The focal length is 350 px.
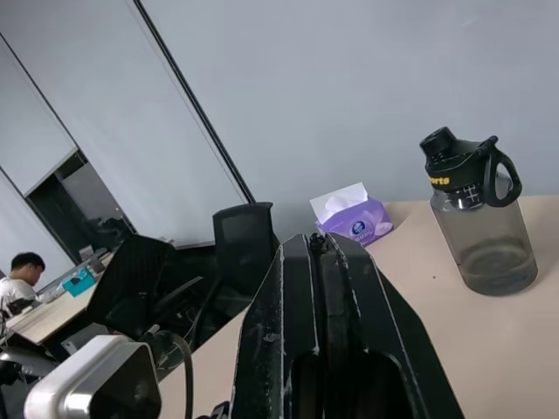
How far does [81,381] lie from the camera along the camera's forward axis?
139mm

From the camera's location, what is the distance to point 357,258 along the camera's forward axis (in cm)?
7.5

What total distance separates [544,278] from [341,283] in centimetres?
42.5

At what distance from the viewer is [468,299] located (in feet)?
1.356

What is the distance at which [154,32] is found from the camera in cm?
121.1

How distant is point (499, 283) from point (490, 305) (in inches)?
1.11

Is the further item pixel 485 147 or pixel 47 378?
pixel 485 147

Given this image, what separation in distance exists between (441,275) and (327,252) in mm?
454

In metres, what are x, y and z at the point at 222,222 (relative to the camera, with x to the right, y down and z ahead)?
(-0.194, 0.044, 1.256)

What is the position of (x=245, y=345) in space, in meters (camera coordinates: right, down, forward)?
(-0.005, 0.024, 0.061)

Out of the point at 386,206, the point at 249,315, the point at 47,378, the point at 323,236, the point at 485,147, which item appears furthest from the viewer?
the point at 386,206

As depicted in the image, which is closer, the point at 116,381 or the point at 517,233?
the point at 116,381

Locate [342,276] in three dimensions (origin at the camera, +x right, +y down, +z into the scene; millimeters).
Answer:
(14, 14, 72)

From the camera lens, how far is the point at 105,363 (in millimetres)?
148

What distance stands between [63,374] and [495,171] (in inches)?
14.44

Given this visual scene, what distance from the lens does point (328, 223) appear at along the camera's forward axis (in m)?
0.645

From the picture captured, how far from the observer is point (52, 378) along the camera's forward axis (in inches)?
5.55

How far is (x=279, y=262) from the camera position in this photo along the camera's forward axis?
0.076 meters

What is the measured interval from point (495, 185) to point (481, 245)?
0.071 m

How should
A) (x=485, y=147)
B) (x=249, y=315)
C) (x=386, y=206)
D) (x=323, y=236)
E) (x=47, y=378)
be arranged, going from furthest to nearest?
(x=386, y=206)
(x=485, y=147)
(x=47, y=378)
(x=323, y=236)
(x=249, y=315)

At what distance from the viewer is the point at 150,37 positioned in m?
1.233

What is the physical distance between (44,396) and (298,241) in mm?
124

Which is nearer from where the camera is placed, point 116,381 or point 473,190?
point 116,381
